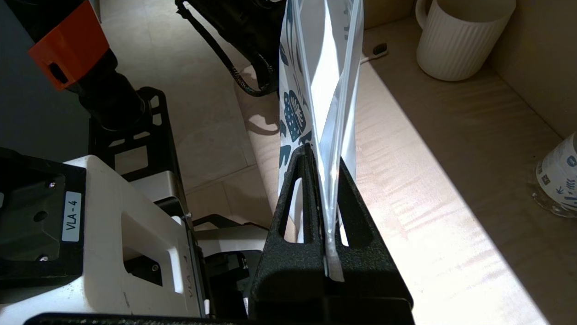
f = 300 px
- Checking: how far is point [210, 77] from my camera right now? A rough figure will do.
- 156 cm.
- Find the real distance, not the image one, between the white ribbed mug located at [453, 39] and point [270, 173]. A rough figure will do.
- 28 cm.
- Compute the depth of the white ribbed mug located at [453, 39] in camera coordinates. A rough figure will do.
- 36 cm.
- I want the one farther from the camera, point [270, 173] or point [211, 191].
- Point [211, 191].
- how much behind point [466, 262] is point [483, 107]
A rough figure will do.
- 9 cm.
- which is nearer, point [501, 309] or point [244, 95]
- Point [501, 309].
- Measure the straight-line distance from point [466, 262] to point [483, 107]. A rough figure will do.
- 21 cm.
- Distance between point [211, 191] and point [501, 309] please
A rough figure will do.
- 109 cm.
